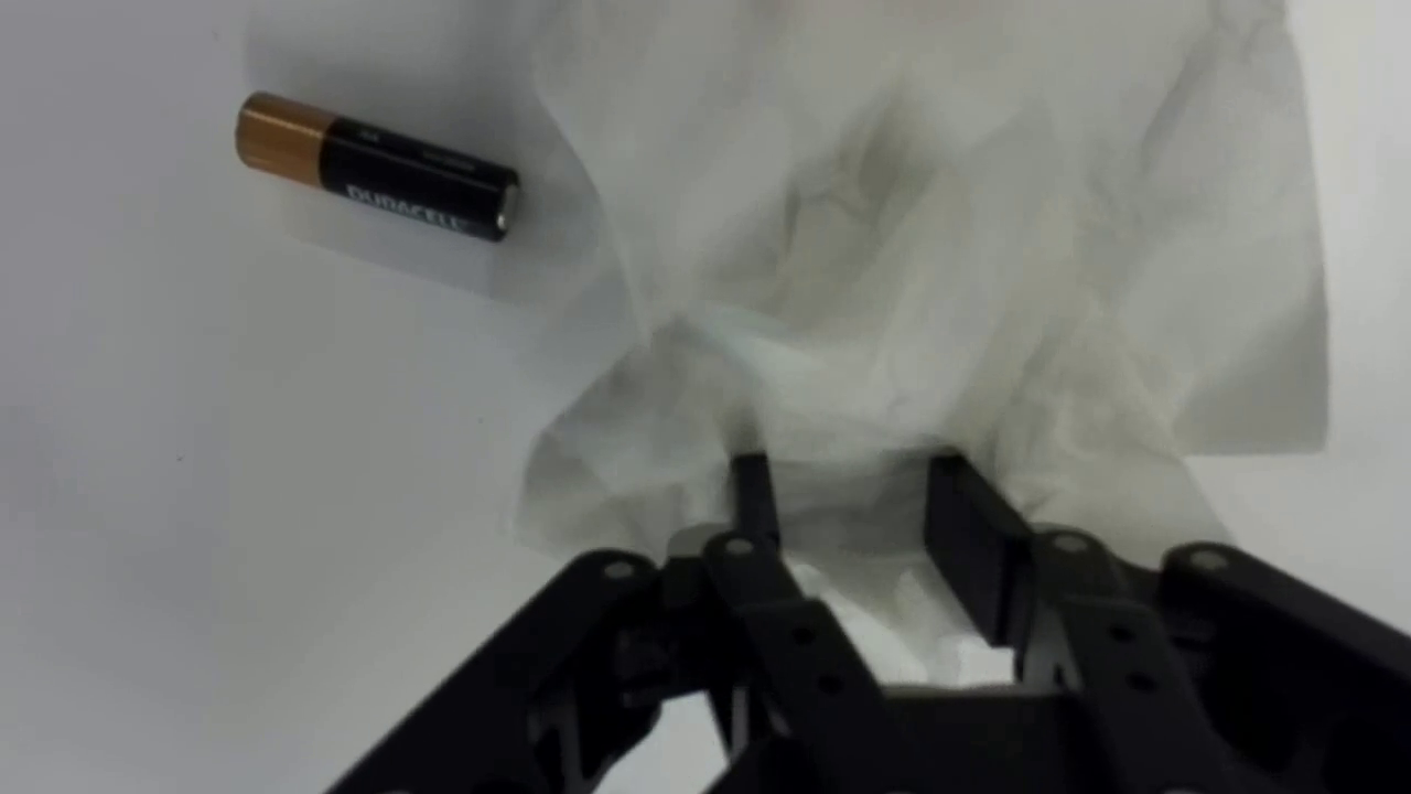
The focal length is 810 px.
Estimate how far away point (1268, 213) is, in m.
0.140
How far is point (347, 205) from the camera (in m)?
0.154
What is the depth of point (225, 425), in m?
0.173
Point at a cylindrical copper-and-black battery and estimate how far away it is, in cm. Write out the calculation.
Pixel: (428, 183)
Edge pixels: (237, 123), (513, 209)
Size in the image = sqrt((513 - 237)^2 + (209 - 123)^2) = 289 px
Real size: about 4.8 cm
Depth = focal length * real size / size in the image = 810 * 4.8 / 289 = 13.5 cm
